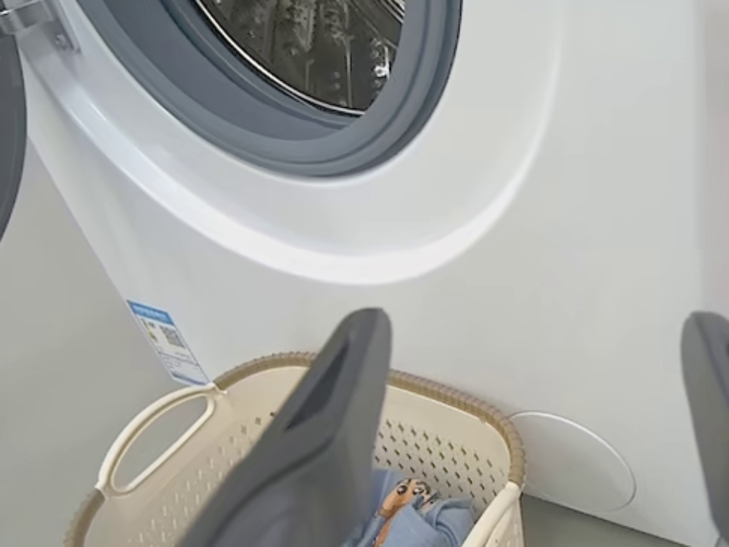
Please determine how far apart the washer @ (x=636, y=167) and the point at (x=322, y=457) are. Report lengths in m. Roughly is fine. approximately 0.31 m
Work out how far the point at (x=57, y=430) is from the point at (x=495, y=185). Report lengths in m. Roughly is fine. approximately 0.67 m
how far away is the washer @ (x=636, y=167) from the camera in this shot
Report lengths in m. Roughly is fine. approximately 0.35 m
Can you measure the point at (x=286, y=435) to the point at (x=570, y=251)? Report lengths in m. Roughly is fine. approximately 0.35 m
